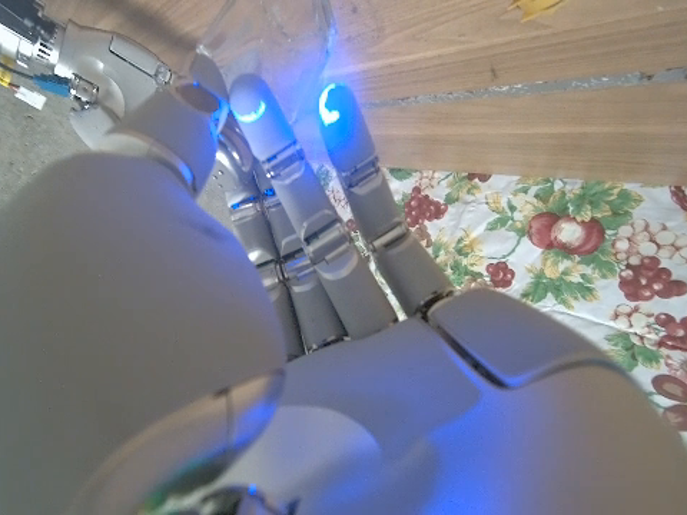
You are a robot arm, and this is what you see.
(1) Estimate how far the spot at (115, 35) lies from the spot at (390, 59) in the physical scene. Use cm.
Solution: 29.4cm
(2) Calculate the distance from the spot at (616, 176) to the spot at (546, 33). Use cm.
Solution: 31.8cm
(3) Estimate how far the spot at (59, 26) lies from the spot at (514, 233) in the physical scene. Use cm.
Solution: 64.8cm
(4) At what distance from the camera does the spot at (616, 176) appear, in cm?
Solution: 48.4cm
